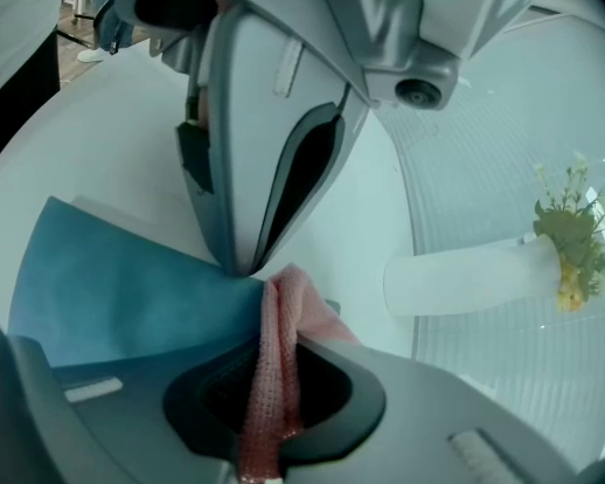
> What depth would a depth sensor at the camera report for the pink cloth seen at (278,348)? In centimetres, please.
8.9
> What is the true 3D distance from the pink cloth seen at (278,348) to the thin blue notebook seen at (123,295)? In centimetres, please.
8.6
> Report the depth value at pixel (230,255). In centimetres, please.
7.4
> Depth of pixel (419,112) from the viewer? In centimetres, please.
67.6
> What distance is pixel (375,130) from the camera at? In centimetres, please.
49.3
